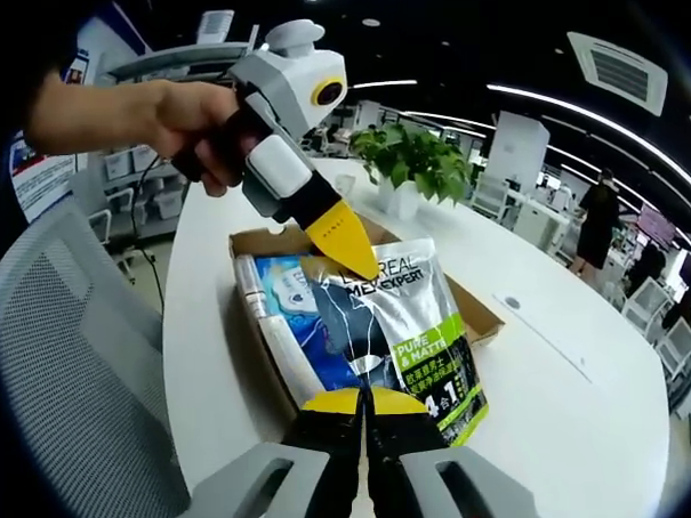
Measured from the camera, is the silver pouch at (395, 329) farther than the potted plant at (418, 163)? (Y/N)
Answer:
N
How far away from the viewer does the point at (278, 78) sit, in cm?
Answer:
11.3
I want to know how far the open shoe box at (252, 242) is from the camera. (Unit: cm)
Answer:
34.8
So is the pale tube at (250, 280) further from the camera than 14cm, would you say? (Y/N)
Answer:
Y
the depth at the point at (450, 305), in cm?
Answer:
15.3
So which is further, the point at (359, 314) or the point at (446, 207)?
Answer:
point at (446, 207)
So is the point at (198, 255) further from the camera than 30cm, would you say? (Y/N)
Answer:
Y
